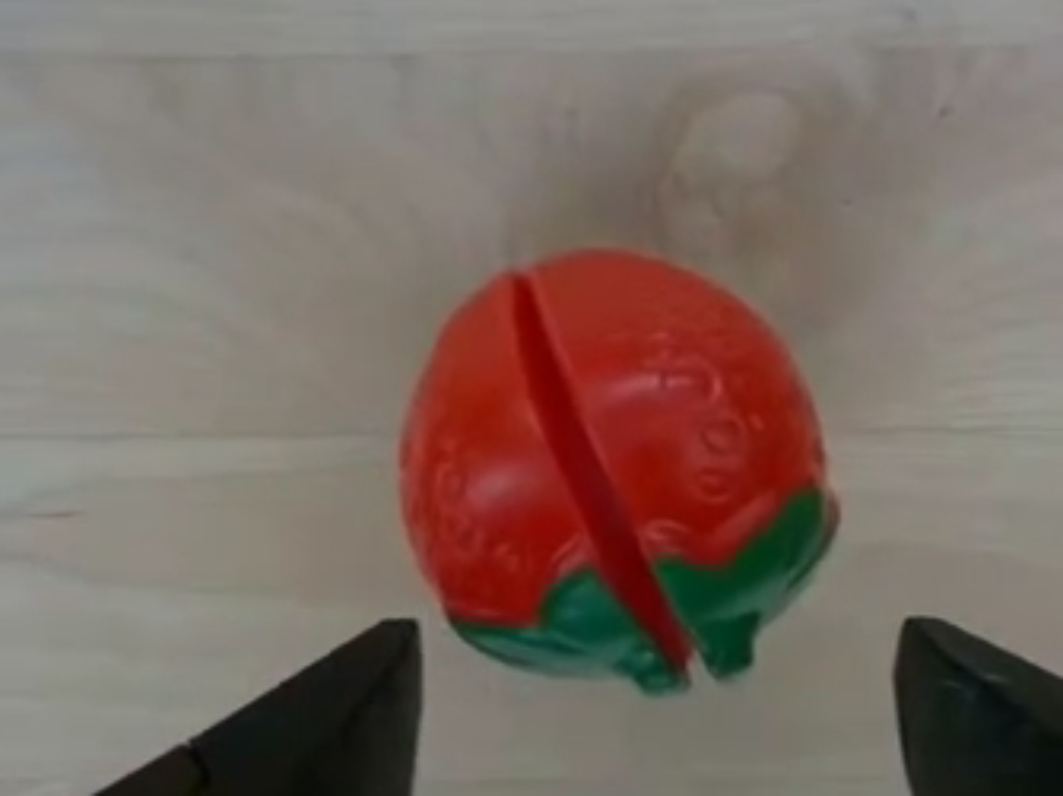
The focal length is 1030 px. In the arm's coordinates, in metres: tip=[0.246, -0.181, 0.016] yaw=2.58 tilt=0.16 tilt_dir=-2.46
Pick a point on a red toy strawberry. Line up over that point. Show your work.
Red toy strawberry: at (614, 489)
Spot straight below the gripper: (637, 652)
Error right in the picture ≈ -0.004 m
Error up in the picture ≈ 0.022 m
Picture right, in the arm's axes = (cos(yaw), sin(yaw)) = (cos(2.58), sin(2.58)) = (-0.846, 0.533)
Picture up, in the arm's axes = (-sin(yaw), cos(yaw)) = (-0.533, -0.846)
Move = error right × picture right + error up × picture up = -0.004 × (-0.846, 0.533) + 0.022 × (-0.533, -0.846) = (-0.008, -0.021) m
Target = tip + move = (0.246, -0.181) + (-0.008, -0.021) = (0.238, -0.202) m
Length of the move = √((-0.008)² + (-0.021)²) = 0.022 m
Already lined up (within 0.02 m)? 0.022 ≥ 0.02, so no
